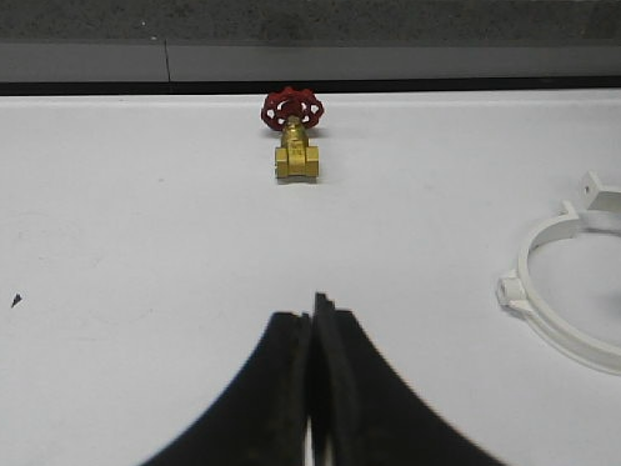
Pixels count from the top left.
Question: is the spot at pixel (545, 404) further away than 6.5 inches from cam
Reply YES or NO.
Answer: YES.

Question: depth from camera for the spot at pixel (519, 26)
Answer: About 20.9 inches.

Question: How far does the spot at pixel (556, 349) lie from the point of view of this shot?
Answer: About 15.0 inches.

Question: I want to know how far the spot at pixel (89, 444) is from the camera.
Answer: About 13.0 inches.

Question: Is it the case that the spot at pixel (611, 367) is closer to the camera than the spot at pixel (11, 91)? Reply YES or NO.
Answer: YES.

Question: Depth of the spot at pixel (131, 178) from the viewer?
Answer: About 18.7 inches.

